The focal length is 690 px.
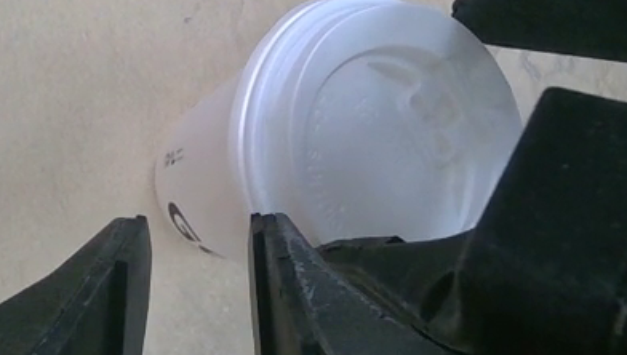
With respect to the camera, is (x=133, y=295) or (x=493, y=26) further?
(x=493, y=26)

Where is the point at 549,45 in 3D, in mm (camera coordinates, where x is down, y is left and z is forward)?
(-36, -63, 191)

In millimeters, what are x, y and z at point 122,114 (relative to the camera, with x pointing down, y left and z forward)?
(-25, 77, 267)

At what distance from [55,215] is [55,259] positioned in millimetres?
17

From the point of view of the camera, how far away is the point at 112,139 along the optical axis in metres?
0.265

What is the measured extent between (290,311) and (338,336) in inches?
0.44

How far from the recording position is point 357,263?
14.0 centimetres

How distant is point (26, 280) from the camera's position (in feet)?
0.802

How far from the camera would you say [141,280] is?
0.137 meters

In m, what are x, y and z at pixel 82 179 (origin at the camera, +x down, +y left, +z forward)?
(0.001, 0.089, 0.257)

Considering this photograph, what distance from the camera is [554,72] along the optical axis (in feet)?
1.315

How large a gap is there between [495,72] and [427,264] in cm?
8.8

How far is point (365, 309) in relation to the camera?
9.6 cm

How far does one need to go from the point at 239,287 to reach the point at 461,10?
0.150 m

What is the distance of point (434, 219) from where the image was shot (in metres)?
0.187

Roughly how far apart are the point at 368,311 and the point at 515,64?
12.48 inches

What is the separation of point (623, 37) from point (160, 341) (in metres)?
0.193

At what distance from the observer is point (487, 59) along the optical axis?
0.629 ft

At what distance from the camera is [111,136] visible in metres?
0.265
